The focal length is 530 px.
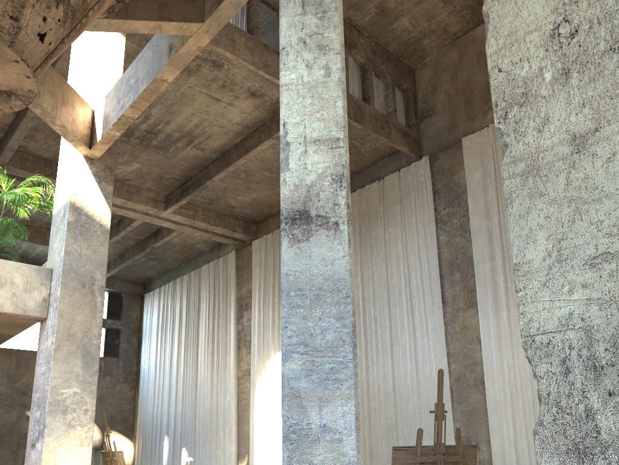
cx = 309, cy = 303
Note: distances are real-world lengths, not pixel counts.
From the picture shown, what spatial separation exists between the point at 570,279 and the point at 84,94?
7.88 meters

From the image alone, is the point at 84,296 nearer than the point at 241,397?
Yes

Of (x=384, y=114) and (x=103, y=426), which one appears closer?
(x=384, y=114)

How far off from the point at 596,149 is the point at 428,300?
1087 centimetres

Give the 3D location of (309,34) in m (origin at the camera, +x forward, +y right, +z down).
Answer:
(2.68, 0.00, -1.36)

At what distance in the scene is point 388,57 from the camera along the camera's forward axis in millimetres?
13936

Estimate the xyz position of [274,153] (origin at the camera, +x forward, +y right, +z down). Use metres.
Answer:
(14.68, -0.98, -4.16)

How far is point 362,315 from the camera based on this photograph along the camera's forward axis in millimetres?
14440

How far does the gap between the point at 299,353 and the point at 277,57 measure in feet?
33.6

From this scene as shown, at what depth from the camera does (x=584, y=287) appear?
213cm

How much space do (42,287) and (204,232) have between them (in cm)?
1147

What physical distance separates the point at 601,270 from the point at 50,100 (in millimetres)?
6917

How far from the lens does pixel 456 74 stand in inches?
534

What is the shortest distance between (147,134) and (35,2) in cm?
1133

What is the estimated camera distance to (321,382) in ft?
7.32

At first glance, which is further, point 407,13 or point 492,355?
point 407,13

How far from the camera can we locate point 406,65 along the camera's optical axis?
47.5 feet

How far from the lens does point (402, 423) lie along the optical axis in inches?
509

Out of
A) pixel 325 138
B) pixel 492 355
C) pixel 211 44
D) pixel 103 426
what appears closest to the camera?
pixel 325 138

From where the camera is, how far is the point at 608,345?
2.03 metres

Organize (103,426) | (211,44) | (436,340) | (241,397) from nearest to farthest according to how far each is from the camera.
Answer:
(211,44), (436,340), (241,397), (103,426)

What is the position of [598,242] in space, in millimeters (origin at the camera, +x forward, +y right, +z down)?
(2115, 1149, -246)

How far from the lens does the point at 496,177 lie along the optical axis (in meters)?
12.1
